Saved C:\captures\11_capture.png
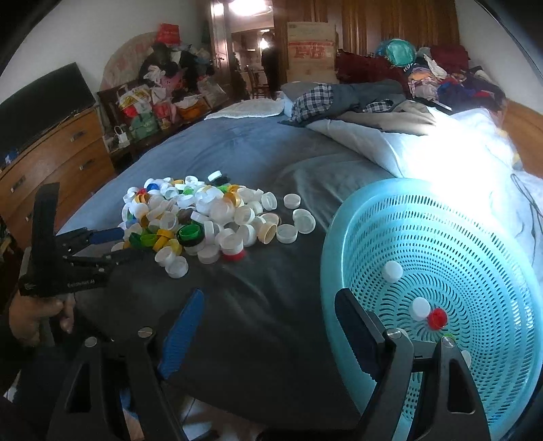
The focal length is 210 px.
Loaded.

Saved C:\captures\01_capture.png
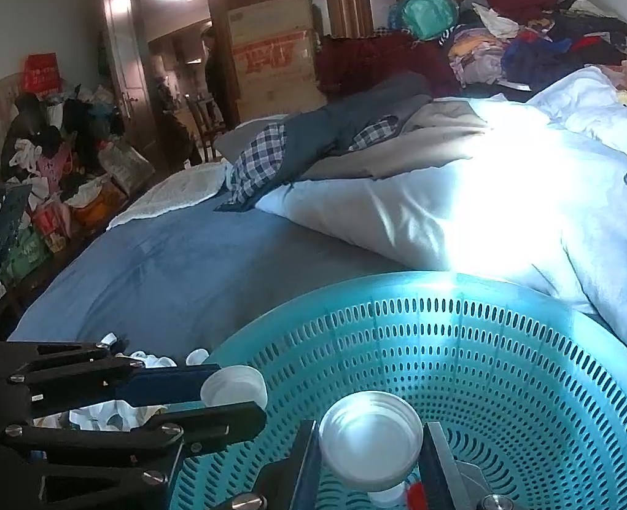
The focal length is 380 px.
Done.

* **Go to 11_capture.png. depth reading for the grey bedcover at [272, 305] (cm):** 24
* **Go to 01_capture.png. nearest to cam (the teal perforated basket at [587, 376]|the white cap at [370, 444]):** white cap
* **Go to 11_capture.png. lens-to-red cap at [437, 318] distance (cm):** 19
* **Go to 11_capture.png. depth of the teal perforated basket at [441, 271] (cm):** 25
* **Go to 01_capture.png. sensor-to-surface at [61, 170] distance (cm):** 161
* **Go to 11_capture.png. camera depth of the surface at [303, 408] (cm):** 15
